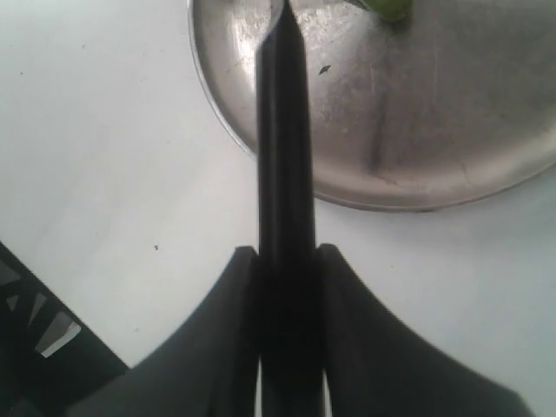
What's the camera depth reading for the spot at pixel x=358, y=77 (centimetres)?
around 26.6 centimeters
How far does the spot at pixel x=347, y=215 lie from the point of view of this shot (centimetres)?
around 25.8 centimeters
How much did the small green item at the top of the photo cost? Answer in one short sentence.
I can't tell what the green item cost from a photo.
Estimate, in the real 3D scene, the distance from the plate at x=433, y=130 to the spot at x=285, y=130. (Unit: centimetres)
around 16.3 centimeters
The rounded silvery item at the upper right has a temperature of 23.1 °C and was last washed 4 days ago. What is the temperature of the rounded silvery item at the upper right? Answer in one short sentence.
Its temperature is 23.1 °C.
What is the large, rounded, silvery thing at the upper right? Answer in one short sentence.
It is a metal plate or tray.
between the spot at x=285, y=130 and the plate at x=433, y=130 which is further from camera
the plate
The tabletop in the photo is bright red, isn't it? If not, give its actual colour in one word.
White
